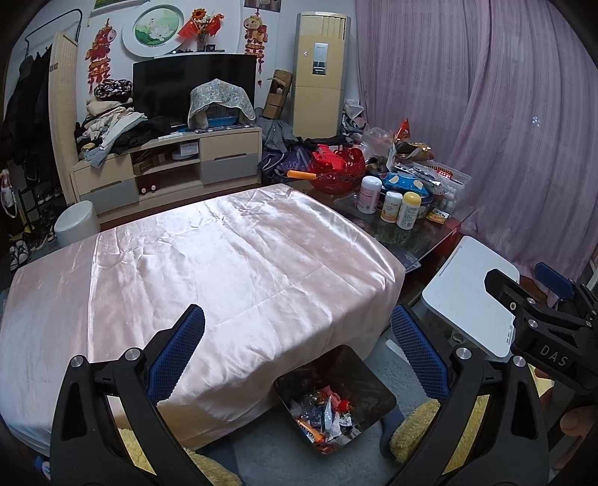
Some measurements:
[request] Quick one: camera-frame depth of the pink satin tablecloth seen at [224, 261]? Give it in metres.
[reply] 0.445 m
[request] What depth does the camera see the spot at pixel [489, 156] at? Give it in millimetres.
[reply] 1129 mm
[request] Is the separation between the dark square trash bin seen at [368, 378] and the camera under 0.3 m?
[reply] no
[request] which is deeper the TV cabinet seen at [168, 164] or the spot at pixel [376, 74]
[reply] the spot at pixel [376, 74]
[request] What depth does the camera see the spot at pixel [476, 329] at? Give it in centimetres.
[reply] 45.7 cm
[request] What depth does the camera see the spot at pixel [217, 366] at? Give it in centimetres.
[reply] 26.4 cm
